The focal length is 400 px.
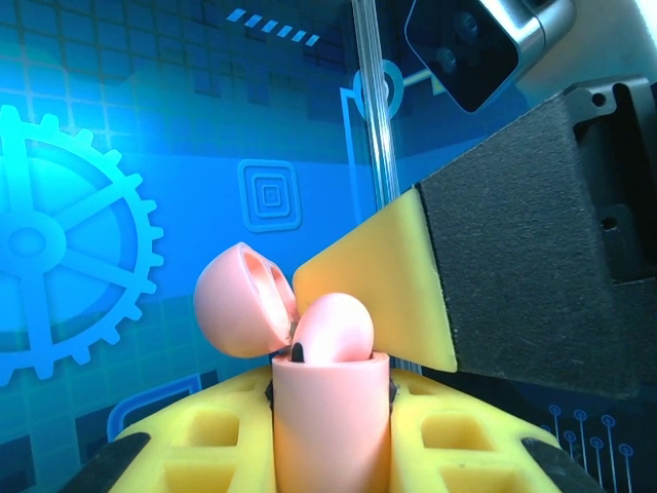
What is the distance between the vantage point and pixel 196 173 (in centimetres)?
56.2

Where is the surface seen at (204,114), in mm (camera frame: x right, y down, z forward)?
(-179, -191, 578)

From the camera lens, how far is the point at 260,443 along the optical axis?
0.060m

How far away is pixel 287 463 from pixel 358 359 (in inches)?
0.81

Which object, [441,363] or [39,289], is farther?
[39,289]

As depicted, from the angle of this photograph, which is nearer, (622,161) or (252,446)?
(252,446)

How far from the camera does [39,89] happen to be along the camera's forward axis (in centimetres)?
44.0

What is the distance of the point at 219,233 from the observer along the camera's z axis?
57.9 centimetres

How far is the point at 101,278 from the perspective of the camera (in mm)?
468

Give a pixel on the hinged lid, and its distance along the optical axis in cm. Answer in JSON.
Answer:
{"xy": [240, 301], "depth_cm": 6.8}

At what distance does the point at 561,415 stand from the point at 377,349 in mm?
718

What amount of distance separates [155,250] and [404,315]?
19.69 inches

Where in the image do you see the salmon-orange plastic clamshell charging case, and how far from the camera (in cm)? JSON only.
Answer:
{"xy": [329, 426], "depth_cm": 6.3}

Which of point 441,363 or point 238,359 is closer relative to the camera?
point 441,363

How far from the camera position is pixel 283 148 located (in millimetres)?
673

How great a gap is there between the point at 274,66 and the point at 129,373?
1.701ft

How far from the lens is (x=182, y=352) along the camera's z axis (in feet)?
1.733

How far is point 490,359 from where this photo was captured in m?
0.071

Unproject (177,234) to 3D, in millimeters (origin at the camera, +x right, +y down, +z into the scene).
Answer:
(-204, -15, 537)
